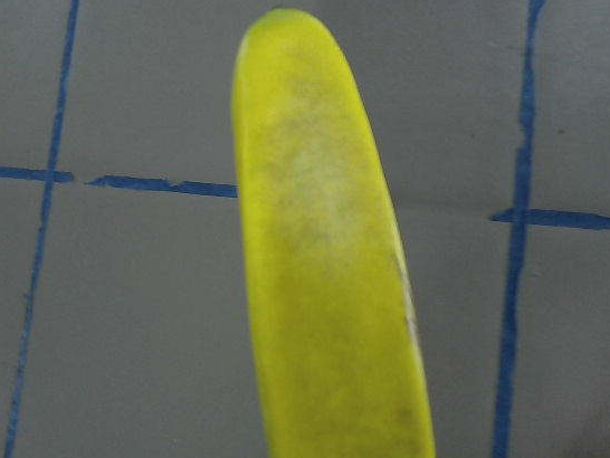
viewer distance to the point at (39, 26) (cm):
48.9
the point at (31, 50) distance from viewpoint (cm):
49.0
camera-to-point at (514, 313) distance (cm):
33.8
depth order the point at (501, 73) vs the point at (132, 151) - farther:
point at (132, 151)
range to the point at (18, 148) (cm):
48.5
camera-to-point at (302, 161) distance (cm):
13.3
